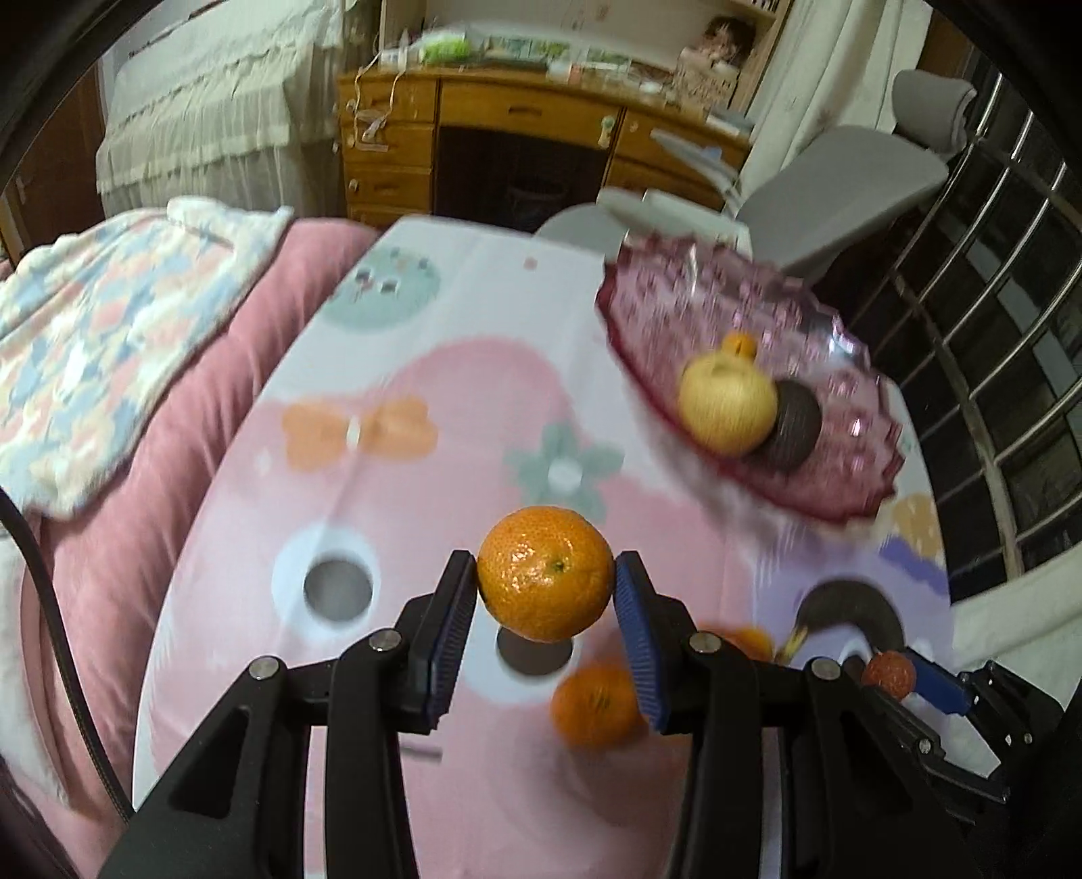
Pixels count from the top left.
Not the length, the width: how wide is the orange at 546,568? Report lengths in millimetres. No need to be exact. 38 millimetres
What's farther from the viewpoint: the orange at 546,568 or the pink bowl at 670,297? the pink bowl
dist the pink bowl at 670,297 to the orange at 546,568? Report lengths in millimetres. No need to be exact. 291 millimetres
